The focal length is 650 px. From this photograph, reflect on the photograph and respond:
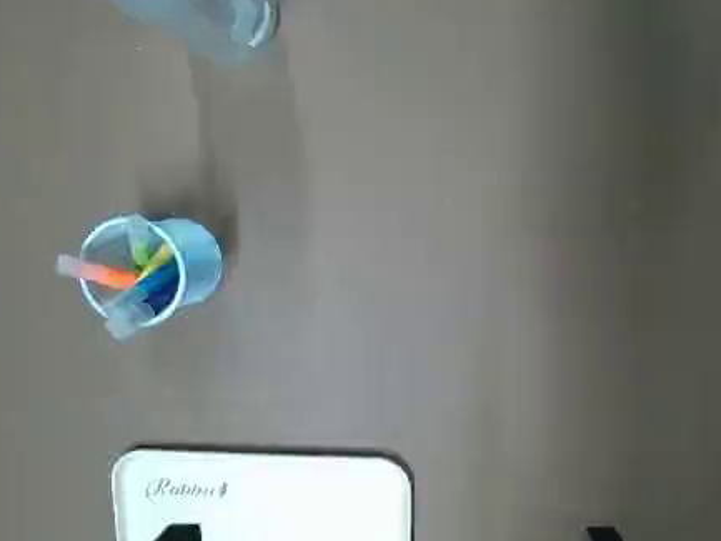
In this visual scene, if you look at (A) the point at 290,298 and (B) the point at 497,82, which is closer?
(B) the point at 497,82

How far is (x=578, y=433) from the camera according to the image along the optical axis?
606mm

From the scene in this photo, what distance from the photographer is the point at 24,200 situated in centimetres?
66.0

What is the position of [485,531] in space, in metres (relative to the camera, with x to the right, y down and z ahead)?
(0.127, 0.267, 0.631)

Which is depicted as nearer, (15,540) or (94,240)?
(94,240)

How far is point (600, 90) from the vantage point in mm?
571

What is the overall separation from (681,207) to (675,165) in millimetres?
38

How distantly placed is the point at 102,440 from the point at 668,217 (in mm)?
600

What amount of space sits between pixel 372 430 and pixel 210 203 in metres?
0.268

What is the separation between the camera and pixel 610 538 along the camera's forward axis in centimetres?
12.4

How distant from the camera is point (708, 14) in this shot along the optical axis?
55.1cm

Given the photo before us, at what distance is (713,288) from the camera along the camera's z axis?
0.573m

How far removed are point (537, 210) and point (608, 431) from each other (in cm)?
22.8

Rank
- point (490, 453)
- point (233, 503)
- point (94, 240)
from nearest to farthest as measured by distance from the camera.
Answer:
point (94, 240)
point (490, 453)
point (233, 503)

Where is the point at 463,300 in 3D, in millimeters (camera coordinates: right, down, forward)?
(99, 29, 609)

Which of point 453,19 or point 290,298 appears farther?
point 290,298

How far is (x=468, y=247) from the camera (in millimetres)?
603

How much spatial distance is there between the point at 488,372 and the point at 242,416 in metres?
0.250

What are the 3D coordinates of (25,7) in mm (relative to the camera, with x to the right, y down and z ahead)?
(-299, -235, 639)

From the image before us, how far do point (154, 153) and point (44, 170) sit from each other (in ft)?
0.357

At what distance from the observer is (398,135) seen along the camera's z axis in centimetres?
60.2

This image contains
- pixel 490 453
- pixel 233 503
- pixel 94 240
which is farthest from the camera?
pixel 233 503

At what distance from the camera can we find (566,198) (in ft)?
1.920
